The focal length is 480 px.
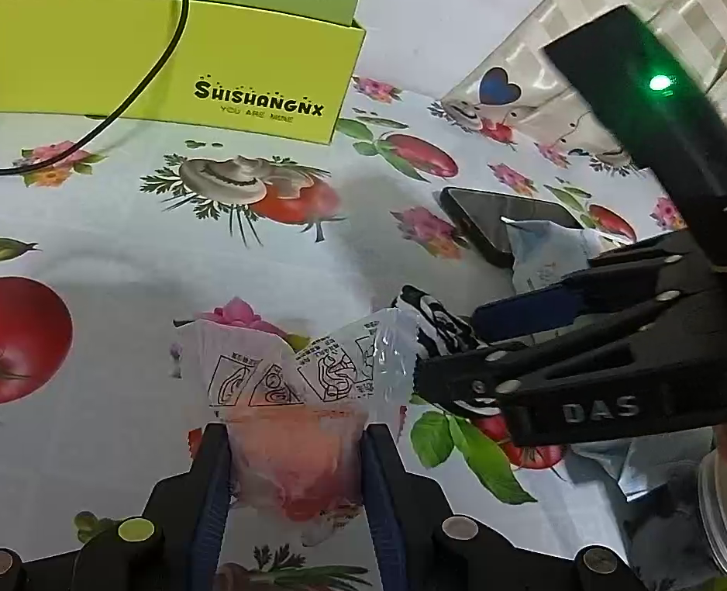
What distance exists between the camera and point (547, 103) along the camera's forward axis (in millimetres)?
502

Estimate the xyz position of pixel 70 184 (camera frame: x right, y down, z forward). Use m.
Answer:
(-0.162, -0.065, 0.227)

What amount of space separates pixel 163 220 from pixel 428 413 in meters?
0.16

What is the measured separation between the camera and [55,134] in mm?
256

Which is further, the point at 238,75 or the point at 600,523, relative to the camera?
the point at 238,75

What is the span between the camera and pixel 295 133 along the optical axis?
34.0 cm

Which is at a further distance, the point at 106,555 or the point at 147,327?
the point at 147,327

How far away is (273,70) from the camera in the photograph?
11.79 inches

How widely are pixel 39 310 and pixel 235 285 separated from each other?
9.1 cm

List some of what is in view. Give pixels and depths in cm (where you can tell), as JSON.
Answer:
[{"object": "clear plastic bag", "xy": [295, 402]}, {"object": "yellow-green box", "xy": [101, 49], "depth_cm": 25.2}, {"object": "black cable", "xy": [144, 81]}]

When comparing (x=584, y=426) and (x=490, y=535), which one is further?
(x=584, y=426)

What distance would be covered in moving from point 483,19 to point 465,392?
0.46m

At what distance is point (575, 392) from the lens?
0.372 ft

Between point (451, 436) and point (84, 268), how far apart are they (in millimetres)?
183

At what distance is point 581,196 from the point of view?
499 millimetres

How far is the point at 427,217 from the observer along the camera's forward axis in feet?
1.07

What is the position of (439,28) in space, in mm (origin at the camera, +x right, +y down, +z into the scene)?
(92, -292, 462)

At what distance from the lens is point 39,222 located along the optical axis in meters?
0.20
